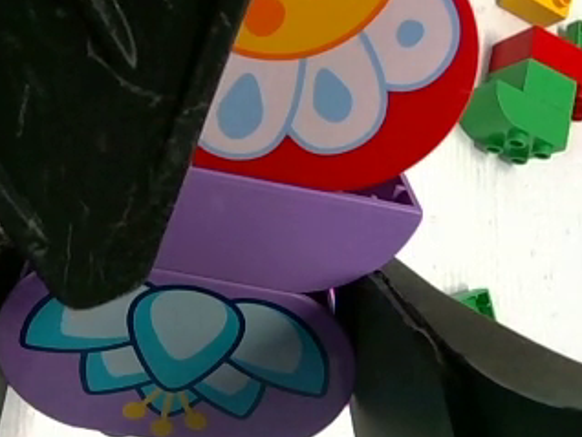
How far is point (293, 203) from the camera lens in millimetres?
104

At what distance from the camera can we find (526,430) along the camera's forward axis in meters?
0.064

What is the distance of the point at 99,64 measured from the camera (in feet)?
0.261

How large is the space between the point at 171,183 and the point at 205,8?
0.023 meters

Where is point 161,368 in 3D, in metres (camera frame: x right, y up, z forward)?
(-0.022, -0.025, 0.121)

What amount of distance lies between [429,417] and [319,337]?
33 millimetres

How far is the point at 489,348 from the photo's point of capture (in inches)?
3.55

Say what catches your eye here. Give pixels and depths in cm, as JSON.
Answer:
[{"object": "purple lego", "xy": [174, 355], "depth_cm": 12.0}]

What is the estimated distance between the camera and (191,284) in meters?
0.115

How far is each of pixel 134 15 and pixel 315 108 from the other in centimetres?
3.0

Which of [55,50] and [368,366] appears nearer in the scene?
[55,50]

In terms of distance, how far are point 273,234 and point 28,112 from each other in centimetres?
4.2

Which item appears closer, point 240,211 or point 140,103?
point 140,103

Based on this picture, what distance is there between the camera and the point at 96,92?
81mm

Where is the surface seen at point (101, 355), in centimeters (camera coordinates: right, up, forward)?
(-3.2, -2.3, 11.9)

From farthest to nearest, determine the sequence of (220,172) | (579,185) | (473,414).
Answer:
(579,185)
(220,172)
(473,414)

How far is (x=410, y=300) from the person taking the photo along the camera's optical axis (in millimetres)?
107

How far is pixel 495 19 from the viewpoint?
40.0 cm
